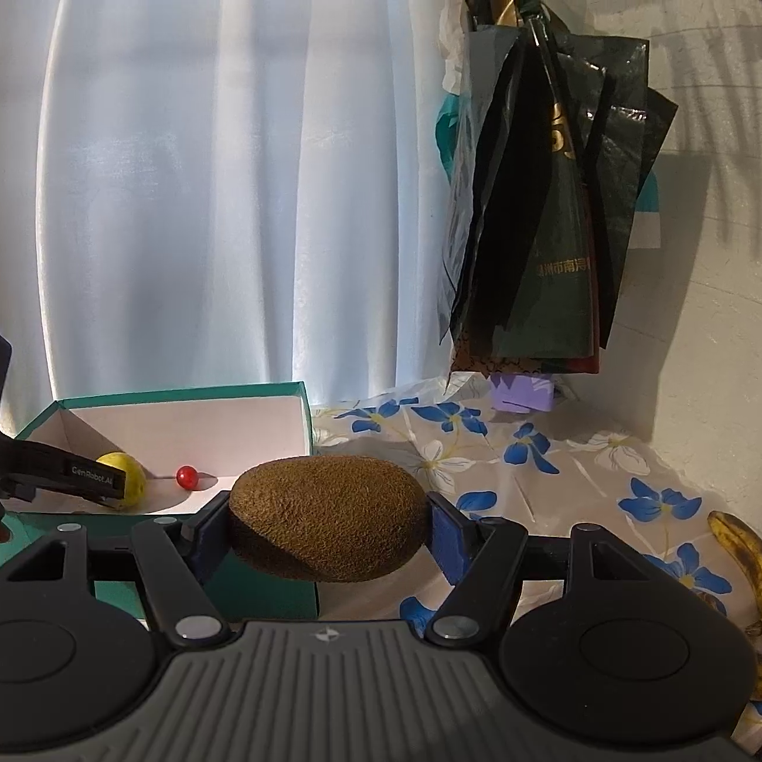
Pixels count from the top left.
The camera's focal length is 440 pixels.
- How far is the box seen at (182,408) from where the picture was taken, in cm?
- about 43.9cm
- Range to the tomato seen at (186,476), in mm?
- about 445mm
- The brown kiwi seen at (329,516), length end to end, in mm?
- about 57mm
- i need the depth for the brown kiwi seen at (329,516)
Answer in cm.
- about 11.5cm
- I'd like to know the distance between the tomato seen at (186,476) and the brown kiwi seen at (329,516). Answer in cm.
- about 36.7cm
